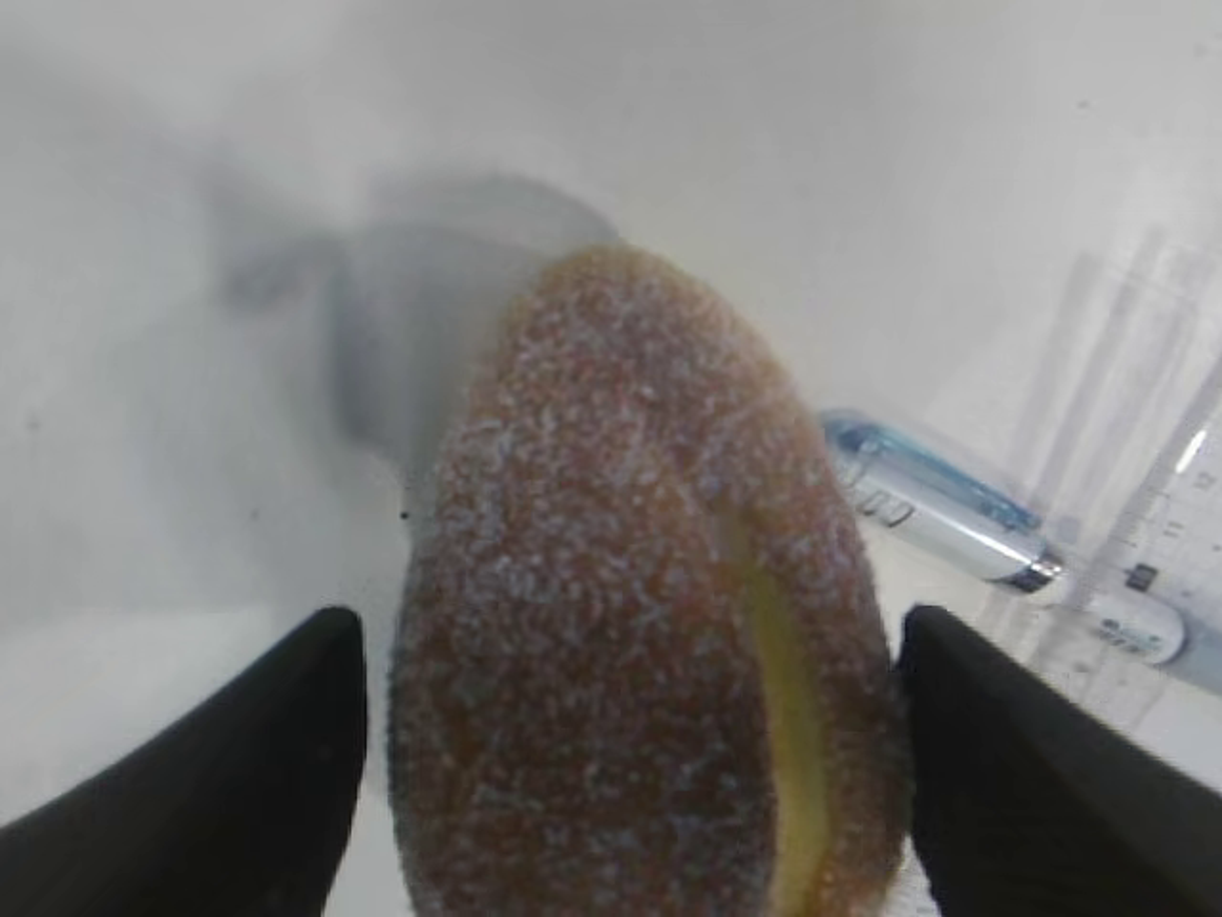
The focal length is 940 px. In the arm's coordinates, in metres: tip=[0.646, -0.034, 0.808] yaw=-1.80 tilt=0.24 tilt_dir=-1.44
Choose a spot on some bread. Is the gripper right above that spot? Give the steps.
Bread: pixel (646, 721)
Spot straight below the gripper: (629, 674)
Error right in the picture: about -0.003 m
Error up in the picture: about 0.010 m (as if seen from straight overhead; perspective puts the point's pixel below the landing spot)
Picture right, in the arm's axes = (cos(yaw), sin(yaw)) = (cos(-1.80), sin(-1.80)) = (-0.227, -0.974)
Picture up, in the arm's axes = (-sin(yaw), cos(yaw)) = (0.974, -0.227)
Move = error right * picture right + error up * picture up = -0.003 * (-0.227, -0.974) + 0.010 * (0.974, -0.227) = (0.010, 0.001) m
Goal = tip + move = (0.646, -0.034) + (0.010, 0.001) = (0.656, -0.033) m
Distance to move = sqrt(0.010^2 + 0.001^2) = 0.010 m
Lined up (within 0.02 m)? 0.010 < 0.02, so yes
